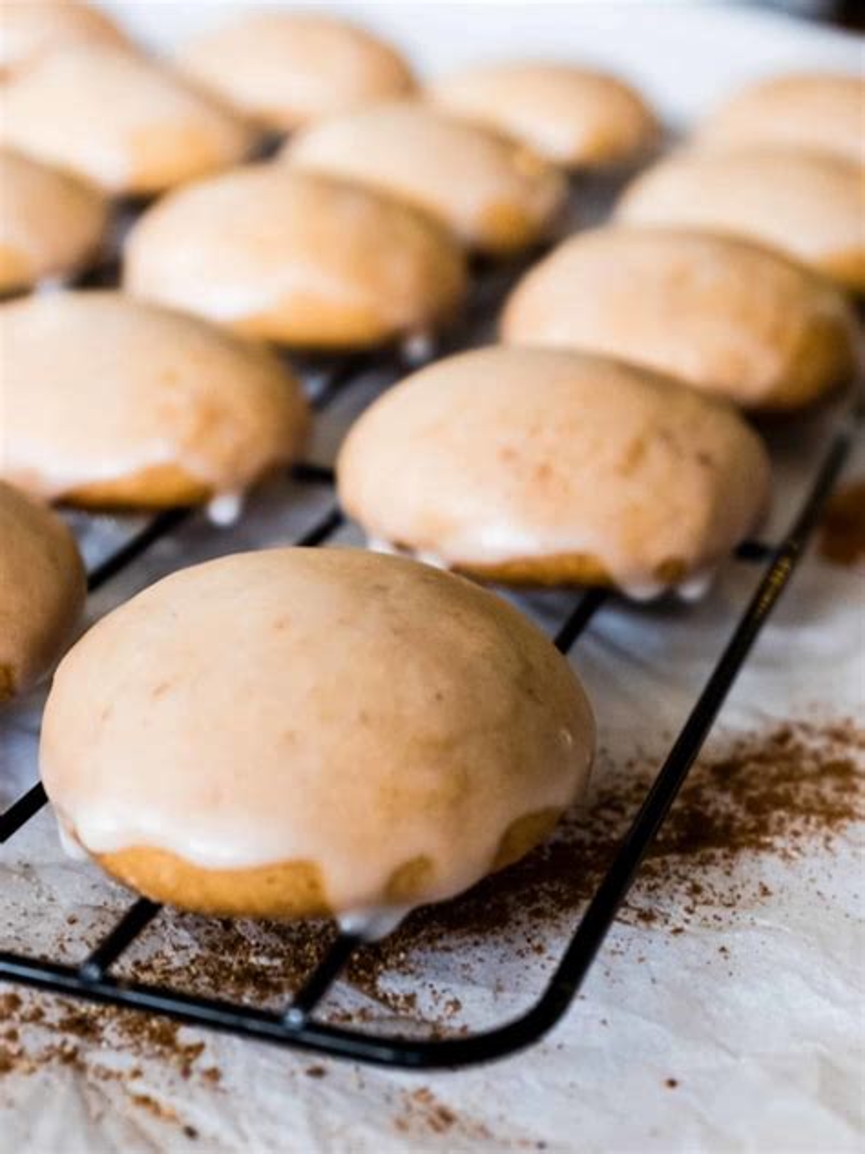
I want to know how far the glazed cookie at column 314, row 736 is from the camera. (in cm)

29.0

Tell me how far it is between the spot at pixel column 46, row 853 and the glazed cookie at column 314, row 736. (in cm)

5.3

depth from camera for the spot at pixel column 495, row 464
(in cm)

37.1

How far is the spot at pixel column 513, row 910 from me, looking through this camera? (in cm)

31.6

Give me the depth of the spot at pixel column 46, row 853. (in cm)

32.5

